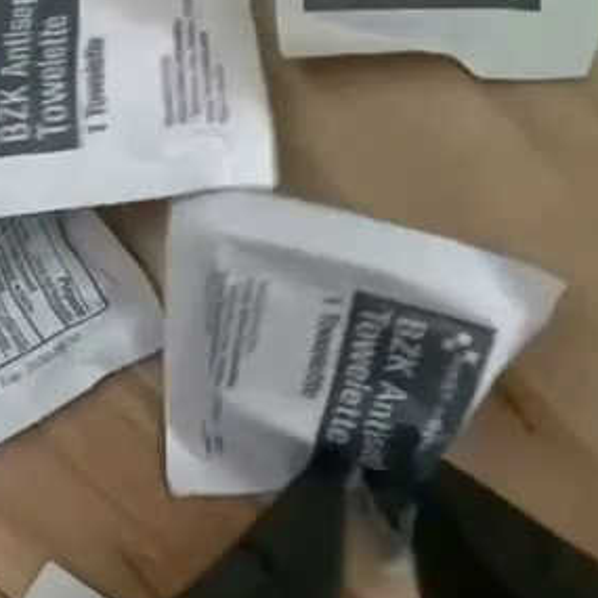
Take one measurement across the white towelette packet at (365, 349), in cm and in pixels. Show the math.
Physical span ~ 3.5 cm
Endpoints: (365, 219), (365, 475)
Apparent span = 475 - 219 = 256 px
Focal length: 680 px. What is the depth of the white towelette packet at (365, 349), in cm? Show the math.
Depth = focal length * physical span / apparent span = 680 * 3.5 / 256 = 9.3 cm
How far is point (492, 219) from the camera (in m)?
0.091
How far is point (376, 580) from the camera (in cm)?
9.8
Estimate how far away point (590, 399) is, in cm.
9.4
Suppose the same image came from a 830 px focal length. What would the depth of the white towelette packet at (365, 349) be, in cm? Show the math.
Depth = focal length * physical span / apparent span = 830 * 3.5 / 256 = 11.3 cm
